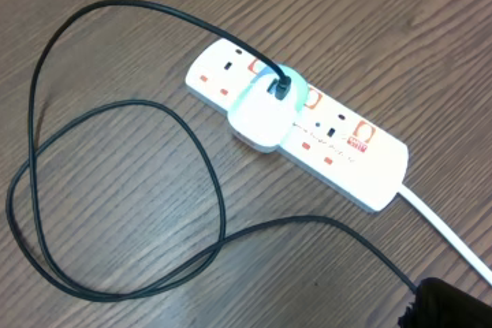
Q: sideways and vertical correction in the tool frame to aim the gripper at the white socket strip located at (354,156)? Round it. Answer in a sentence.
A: It's 13 cm right and 10 cm down in the gripper's frame.
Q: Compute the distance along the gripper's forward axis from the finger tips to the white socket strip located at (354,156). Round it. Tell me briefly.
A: Still 26 cm.
